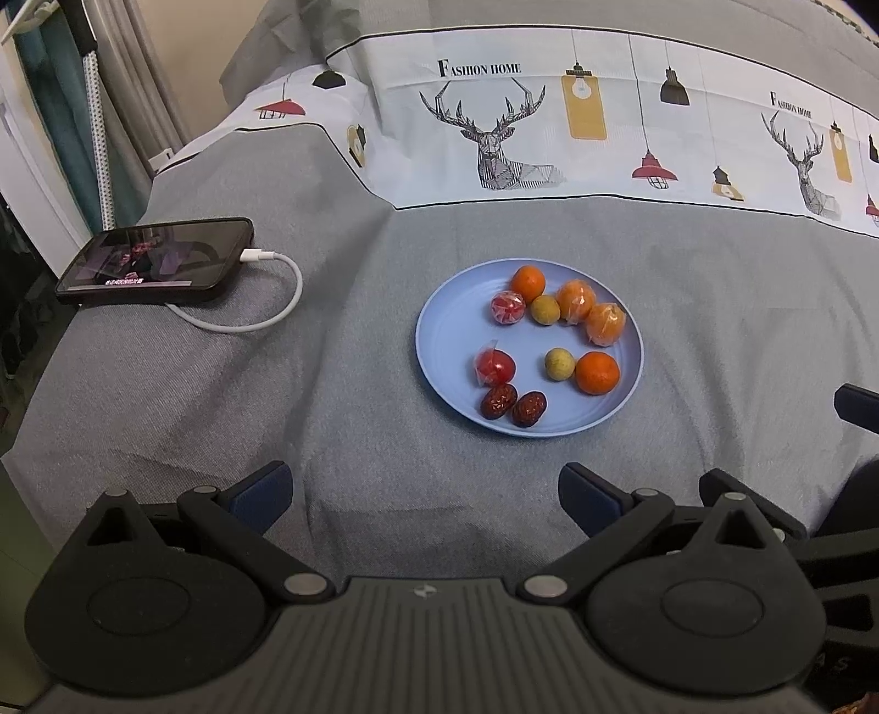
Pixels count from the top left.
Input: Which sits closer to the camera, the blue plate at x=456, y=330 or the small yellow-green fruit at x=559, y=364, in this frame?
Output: small yellow-green fruit
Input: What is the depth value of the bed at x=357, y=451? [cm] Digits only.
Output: 30.2
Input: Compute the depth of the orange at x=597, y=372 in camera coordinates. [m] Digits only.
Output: 0.306
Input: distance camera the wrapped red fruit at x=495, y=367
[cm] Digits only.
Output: 32.2
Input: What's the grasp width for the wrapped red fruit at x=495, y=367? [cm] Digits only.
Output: 3.3
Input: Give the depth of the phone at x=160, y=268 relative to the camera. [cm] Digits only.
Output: 22.0
